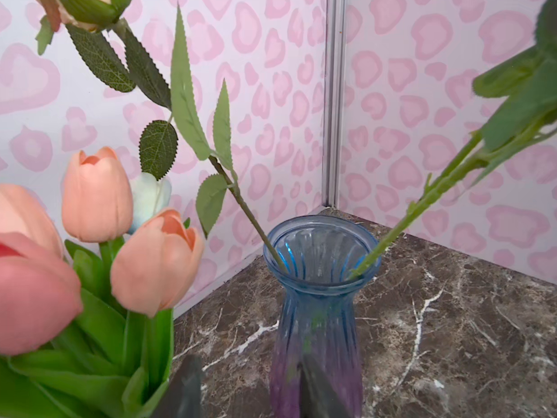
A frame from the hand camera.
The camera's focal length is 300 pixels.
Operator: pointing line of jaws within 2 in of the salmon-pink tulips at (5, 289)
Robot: No.
